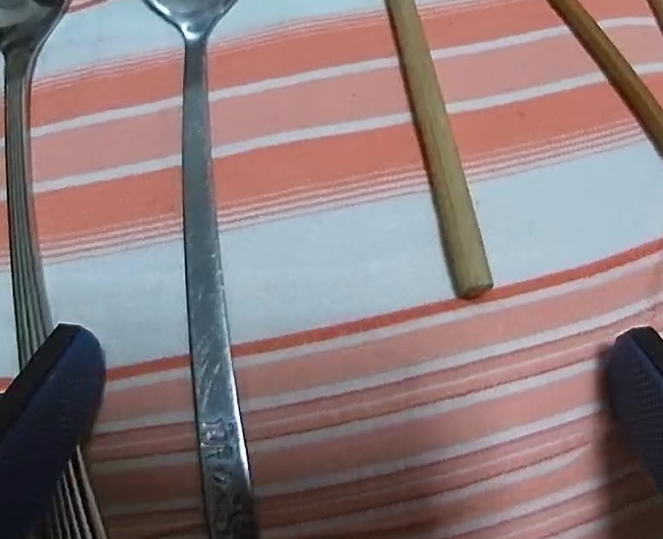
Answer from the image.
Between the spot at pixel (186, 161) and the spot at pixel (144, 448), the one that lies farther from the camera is the spot at pixel (186, 161).
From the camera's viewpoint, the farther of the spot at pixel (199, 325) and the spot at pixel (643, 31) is the spot at pixel (643, 31).
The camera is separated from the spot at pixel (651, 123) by 13.1 centimetres.
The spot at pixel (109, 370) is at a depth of 11.6 centimetres.
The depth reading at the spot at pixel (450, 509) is 10.4 centimetres.
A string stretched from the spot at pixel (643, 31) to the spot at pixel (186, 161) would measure 12.9 centimetres.
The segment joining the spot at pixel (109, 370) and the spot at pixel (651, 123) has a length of 13.6 centimetres.
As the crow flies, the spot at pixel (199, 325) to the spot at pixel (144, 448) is 2.7 centimetres.
